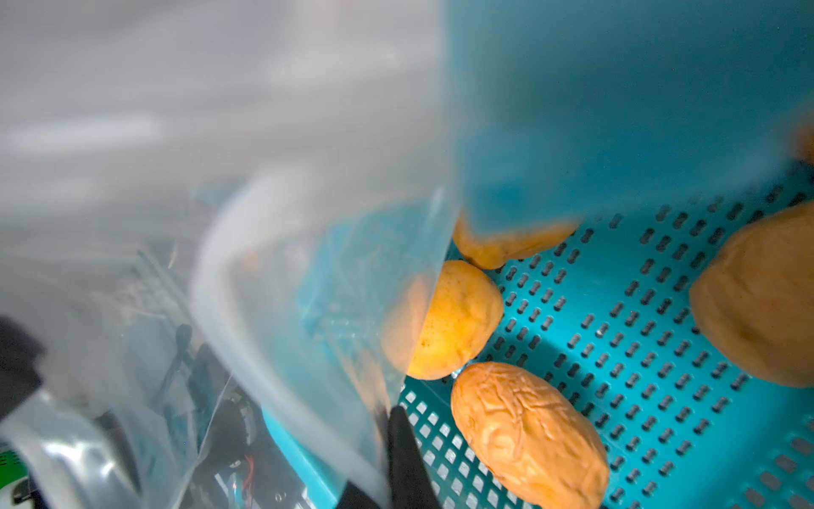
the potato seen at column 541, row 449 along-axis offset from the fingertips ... 31 mm
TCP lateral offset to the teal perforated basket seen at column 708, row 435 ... Right by 175 mm
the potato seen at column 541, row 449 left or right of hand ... Right
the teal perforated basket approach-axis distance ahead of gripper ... 39 mm
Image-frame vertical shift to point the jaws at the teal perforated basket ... Down
